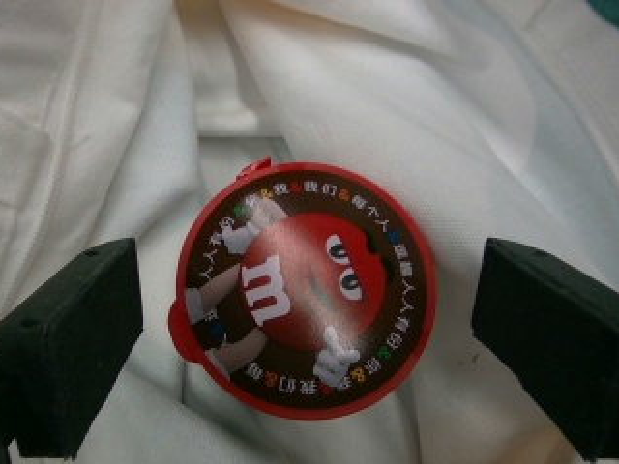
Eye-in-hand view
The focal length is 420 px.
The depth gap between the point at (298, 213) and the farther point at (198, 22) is 6.6 cm.
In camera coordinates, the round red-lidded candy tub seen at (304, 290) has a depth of 10.0 cm.
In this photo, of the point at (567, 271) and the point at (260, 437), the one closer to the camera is the point at (567, 271).
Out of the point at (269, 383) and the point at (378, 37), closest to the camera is the point at (269, 383).
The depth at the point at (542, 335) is 7.8 cm.
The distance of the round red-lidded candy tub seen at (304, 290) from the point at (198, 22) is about 13.3 cm.
